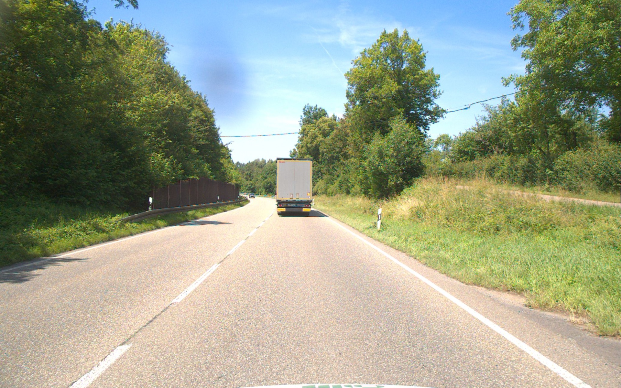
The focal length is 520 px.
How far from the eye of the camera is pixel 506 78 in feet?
108

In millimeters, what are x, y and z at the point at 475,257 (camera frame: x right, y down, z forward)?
(3339, 1323, 10895)

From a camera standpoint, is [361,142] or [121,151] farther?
[361,142]

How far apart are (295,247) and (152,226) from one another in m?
9.71

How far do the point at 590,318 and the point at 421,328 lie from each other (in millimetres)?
2382

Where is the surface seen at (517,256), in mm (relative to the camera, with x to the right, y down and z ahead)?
(3772, 1161, 9744)

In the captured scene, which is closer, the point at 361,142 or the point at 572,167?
the point at 572,167

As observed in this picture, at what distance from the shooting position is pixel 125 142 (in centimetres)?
3047

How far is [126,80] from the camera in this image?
34759 mm

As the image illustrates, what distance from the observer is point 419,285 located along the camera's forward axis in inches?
351

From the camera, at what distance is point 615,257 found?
8346mm

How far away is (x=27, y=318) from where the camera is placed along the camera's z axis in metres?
6.43

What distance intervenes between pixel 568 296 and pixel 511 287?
1.21m

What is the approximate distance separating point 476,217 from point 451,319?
12.8 meters

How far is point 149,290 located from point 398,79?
138 ft

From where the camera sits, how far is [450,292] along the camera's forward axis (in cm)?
832

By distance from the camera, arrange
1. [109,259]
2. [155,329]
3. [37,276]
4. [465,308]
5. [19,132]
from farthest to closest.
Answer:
[19,132] > [109,259] > [37,276] > [465,308] > [155,329]

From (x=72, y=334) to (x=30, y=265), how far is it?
6509 mm

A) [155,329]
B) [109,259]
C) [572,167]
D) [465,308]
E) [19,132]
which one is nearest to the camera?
[155,329]

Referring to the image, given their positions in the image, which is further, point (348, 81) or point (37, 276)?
point (348, 81)

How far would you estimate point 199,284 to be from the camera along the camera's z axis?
29.0 feet

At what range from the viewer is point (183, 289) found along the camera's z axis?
829 cm

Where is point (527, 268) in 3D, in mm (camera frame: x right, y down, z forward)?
(3640, 1278, 8965)
